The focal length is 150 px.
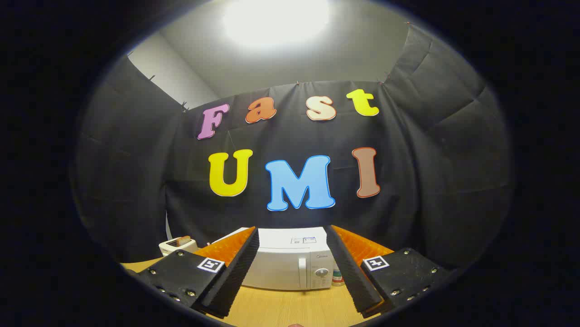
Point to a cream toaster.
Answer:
[176, 246]

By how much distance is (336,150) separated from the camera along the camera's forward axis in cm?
77.2

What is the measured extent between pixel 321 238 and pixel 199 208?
76.7 cm

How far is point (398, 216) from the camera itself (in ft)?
2.041

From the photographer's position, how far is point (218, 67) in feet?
5.566

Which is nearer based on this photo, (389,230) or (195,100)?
(389,230)

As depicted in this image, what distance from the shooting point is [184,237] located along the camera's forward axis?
496 millimetres

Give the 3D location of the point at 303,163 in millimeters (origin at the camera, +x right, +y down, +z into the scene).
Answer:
(52, -34, 776)

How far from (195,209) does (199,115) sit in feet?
2.871

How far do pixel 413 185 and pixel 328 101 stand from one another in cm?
79.1

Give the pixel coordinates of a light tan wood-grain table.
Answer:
(290, 307)

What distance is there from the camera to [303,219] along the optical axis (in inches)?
27.82

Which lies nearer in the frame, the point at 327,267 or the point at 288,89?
the point at 327,267

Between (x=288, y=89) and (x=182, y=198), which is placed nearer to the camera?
(x=182, y=198)

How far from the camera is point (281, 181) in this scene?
30.08 inches

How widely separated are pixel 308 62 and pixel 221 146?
2024 millimetres

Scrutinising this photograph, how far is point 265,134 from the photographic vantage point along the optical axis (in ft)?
2.861

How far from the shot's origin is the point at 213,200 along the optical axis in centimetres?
78.4

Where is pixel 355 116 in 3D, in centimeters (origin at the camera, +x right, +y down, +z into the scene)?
(38.2, -37.3, 81.4)
